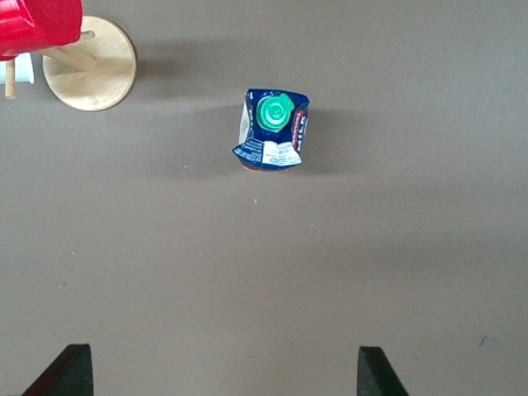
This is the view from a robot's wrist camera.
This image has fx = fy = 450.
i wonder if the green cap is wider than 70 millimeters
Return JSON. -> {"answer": false}
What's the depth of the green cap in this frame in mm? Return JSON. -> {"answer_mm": 429}
